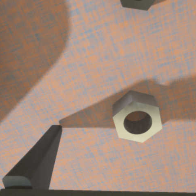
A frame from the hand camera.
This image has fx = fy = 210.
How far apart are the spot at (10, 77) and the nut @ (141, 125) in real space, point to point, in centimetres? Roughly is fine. ~8 cm
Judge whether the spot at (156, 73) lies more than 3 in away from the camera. Yes
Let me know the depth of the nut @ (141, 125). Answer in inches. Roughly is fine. ~5 in
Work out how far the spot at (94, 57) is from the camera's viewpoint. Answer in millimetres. ~114 mm
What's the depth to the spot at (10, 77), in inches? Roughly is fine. ~5 in
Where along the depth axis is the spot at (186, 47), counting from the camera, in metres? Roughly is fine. ~0.11 m
